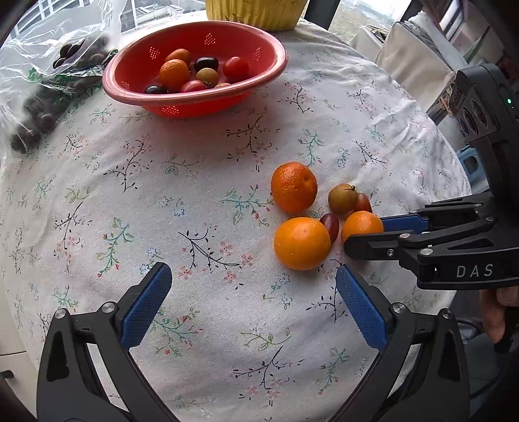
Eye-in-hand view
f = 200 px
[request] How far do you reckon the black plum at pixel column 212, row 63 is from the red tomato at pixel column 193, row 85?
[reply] About 2.4 inches apart.
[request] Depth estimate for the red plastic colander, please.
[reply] The camera is 6.5 inches from the red plastic colander.
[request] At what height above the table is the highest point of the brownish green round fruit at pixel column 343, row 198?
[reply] Its top is 0.8 inches up.
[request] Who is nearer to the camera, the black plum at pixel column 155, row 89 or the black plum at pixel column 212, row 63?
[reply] The black plum at pixel column 155, row 89 sits closer.
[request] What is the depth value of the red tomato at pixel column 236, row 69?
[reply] Maybe 7.5 inches.
